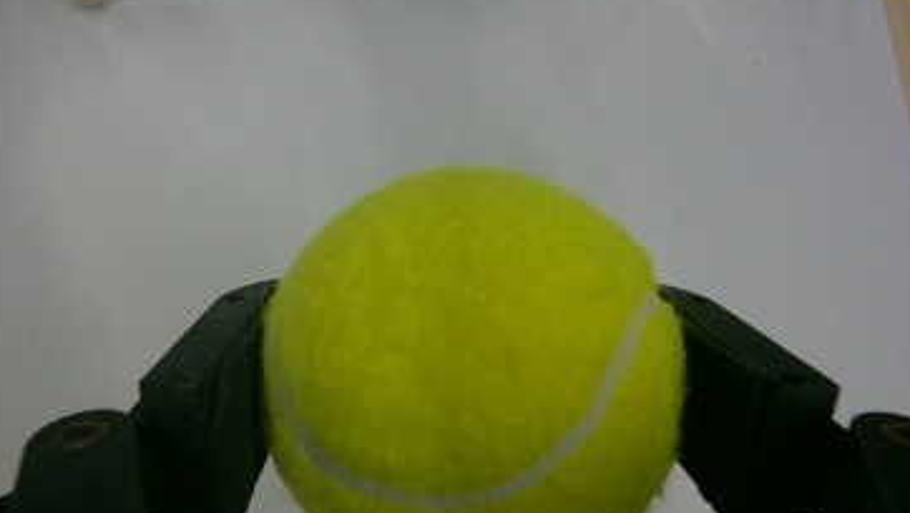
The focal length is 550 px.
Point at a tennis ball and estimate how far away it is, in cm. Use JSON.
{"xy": [476, 358], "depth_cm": 6.7}
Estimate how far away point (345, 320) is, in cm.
7.1
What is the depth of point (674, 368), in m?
0.075
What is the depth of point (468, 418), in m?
0.065
